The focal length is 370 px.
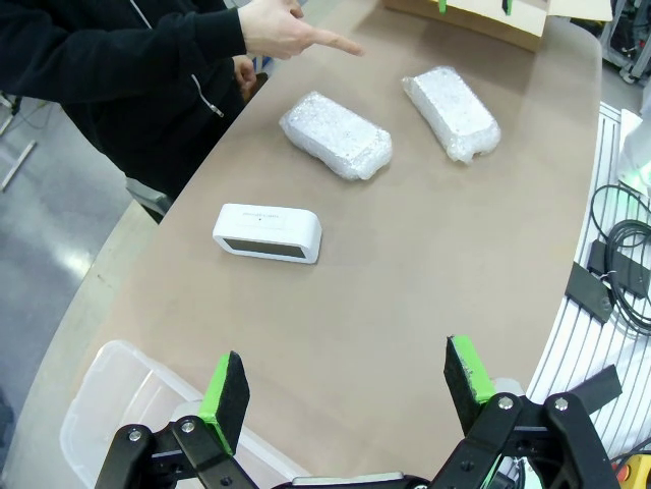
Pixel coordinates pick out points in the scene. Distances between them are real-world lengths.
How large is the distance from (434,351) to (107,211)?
1893mm

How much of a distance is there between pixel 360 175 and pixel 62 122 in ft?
9.055

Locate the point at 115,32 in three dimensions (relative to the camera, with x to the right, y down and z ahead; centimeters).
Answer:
(-28.1, -29.1, 37.7)

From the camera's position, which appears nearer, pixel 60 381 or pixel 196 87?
pixel 196 87

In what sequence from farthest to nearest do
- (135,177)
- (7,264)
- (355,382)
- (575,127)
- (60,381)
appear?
1. (7,264)
2. (60,381)
3. (135,177)
4. (575,127)
5. (355,382)

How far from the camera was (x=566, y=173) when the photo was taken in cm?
48.3

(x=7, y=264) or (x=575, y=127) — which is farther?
(x=7, y=264)

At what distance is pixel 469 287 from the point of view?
45.4cm

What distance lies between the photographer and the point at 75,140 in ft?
6.701

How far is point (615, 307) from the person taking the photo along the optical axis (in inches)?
20.66

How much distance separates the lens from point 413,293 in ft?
1.523

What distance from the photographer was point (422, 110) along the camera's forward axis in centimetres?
54.0

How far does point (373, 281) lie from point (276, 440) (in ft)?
0.800

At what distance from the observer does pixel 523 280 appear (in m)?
0.443

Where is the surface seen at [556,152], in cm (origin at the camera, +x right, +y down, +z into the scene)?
(37.6, -15.6, 49.8)

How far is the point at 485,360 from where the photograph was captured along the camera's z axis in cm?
41.9

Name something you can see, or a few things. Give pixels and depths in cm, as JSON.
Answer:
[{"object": "bin", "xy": [124, 399], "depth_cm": 44.6}, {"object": "metal rail", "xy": [568, 344], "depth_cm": 52.7}]

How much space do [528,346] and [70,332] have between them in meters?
1.922
